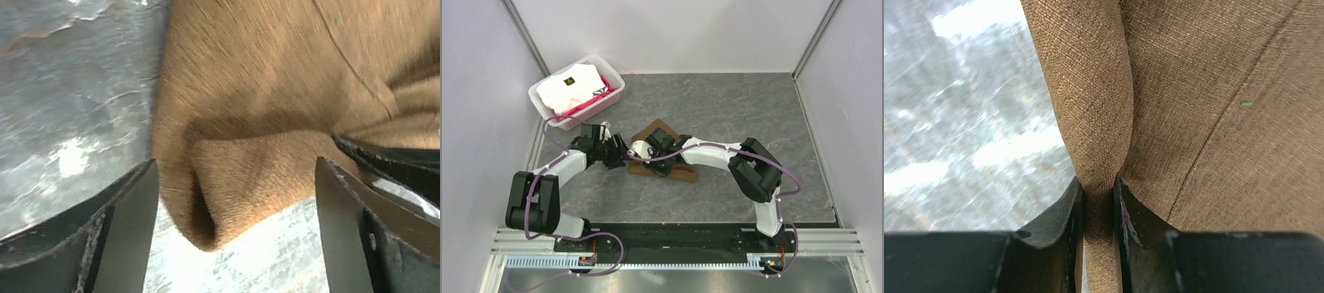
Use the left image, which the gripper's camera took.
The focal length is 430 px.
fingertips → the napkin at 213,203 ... 31 mm
